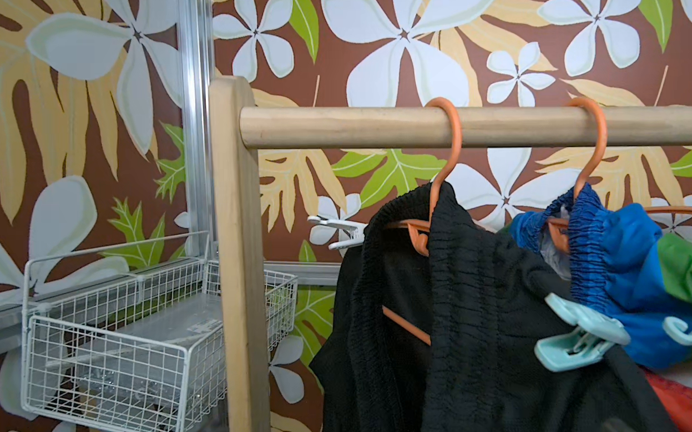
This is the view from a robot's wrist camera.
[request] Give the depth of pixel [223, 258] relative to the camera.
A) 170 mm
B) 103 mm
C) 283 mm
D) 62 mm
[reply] C
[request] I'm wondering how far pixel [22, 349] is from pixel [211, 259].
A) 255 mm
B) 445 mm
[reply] A
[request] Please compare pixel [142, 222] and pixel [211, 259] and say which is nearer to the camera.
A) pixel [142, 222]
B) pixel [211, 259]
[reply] A
